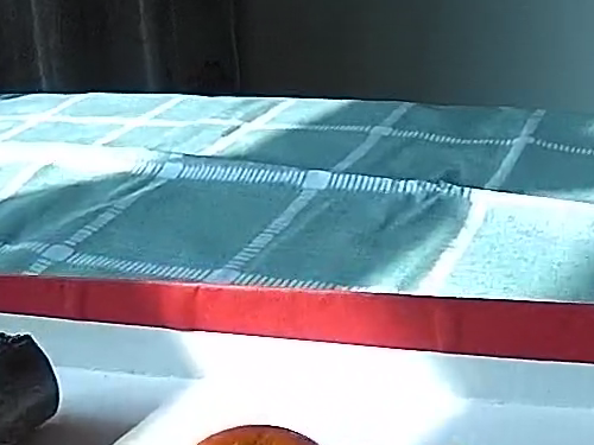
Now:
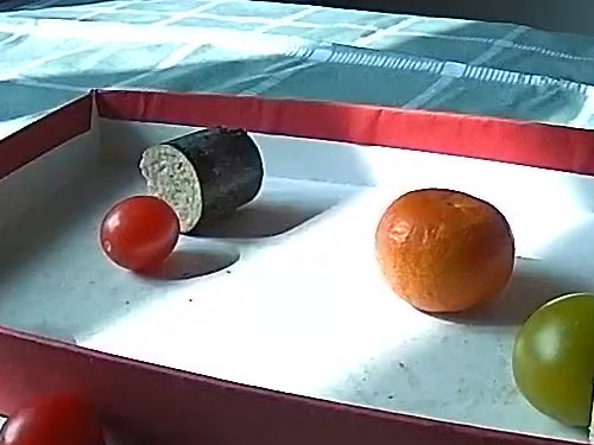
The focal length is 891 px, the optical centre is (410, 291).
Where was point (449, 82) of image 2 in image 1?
[311, 197]
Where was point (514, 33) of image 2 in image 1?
[395, 115]
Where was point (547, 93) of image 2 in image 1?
[423, 203]
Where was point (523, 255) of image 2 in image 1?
out of view
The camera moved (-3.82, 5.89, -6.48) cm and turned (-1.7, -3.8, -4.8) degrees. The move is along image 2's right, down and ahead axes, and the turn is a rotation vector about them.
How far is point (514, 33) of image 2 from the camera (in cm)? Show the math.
Match in image 1: (395, 115)
Lens distortion: too large to triangulate
Depth ≈ 63.4 cm
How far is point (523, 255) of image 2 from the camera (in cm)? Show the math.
Match in image 1: out of view, so can't triangulate
Depth ≈ 31.7 cm
